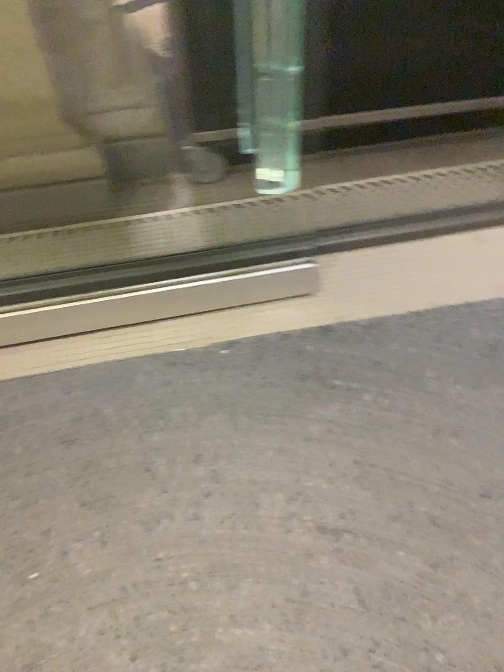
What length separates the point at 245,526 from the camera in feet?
4.71

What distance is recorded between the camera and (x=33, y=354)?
5.76 ft

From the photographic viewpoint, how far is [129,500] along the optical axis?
148 centimetres

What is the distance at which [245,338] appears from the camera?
5.82 ft

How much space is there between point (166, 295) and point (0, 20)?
2.73 feet

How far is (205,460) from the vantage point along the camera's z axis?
1539 millimetres

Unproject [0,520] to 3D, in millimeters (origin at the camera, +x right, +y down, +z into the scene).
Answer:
(-522, 382, 1452)

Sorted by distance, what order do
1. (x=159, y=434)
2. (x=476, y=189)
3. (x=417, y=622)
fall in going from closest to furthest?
1. (x=417, y=622)
2. (x=159, y=434)
3. (x=476, y=189)

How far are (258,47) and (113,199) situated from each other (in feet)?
2.06

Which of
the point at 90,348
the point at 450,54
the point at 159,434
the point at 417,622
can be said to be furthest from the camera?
the point at 450,54

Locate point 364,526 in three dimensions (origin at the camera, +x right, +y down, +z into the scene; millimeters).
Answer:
(225, 383, 1427)

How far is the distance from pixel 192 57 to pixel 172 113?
0.18 m

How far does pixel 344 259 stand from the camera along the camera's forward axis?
1932mm

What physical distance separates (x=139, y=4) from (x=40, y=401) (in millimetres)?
1171

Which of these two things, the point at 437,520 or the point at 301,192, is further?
the point at 301,192

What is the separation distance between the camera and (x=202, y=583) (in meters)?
1.36

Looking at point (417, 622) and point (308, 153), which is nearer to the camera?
point (417, 622)

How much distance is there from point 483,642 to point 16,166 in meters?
1.69

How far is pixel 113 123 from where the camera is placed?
82.1 inches

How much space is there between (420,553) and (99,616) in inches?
24.6

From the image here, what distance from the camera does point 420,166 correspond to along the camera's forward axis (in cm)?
227

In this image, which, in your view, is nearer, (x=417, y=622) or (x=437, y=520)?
(x=417, y=622)

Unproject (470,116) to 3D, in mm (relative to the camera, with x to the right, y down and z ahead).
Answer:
(680, -683, 2177)
